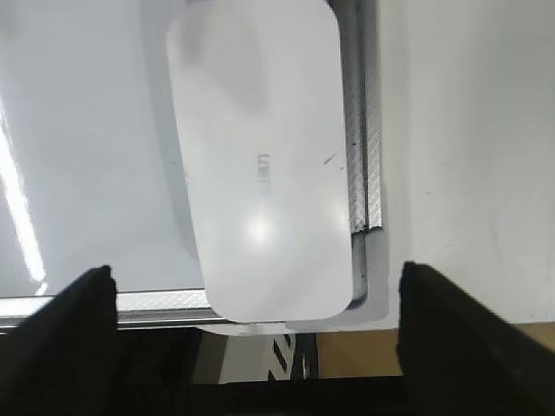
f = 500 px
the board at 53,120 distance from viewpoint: 222 mm
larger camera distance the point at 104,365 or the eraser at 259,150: The eraser at 259,150
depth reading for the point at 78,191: 234 mm
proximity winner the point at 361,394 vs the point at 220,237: The point at 220,237
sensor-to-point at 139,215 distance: 236 mm
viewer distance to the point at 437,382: 95 mm
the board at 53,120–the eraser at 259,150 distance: 100 mm
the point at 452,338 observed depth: 90 mm
